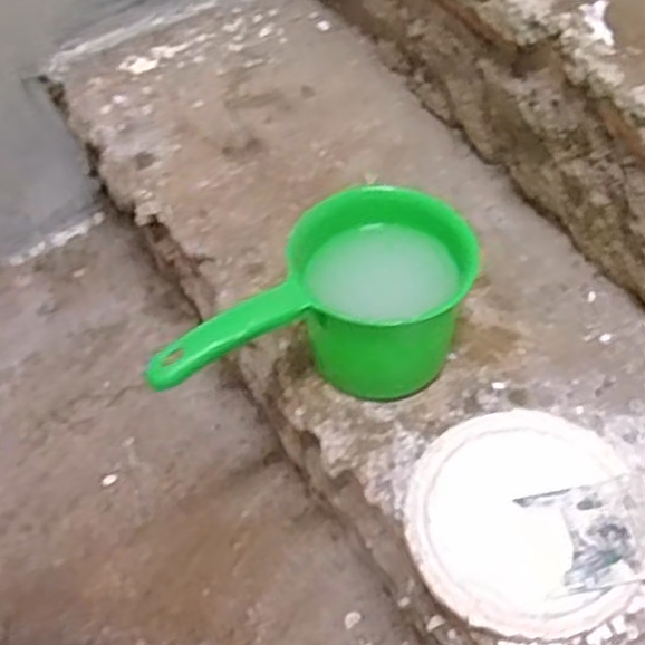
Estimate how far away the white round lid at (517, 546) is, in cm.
63.5
